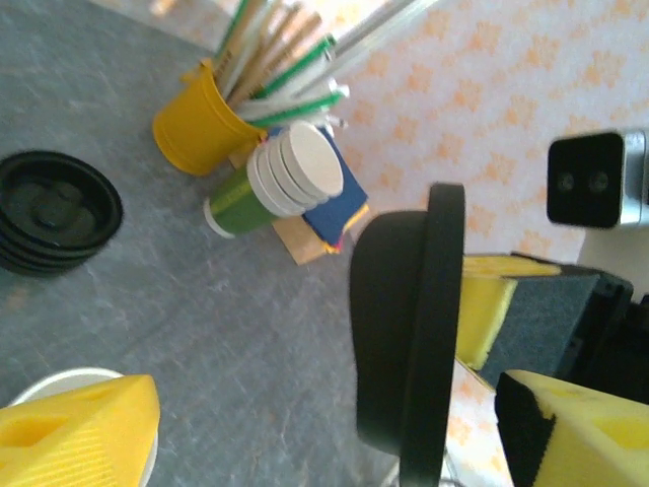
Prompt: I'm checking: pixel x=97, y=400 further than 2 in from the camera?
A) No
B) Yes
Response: B

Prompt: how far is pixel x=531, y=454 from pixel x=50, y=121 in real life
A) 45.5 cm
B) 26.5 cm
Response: A

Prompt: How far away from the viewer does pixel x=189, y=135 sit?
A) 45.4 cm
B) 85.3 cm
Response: A

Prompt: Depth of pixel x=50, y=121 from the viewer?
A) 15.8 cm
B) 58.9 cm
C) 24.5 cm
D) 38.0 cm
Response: D

